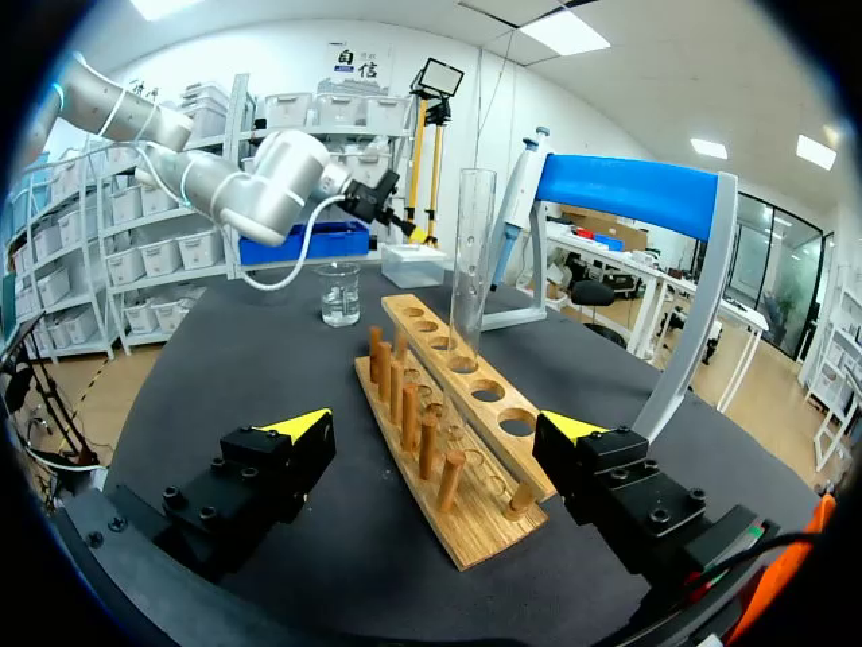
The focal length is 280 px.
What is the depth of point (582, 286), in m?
1.40
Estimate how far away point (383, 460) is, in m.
0.20
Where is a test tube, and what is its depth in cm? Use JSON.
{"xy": [472, 276], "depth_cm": 16.6}
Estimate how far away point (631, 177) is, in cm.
21.2
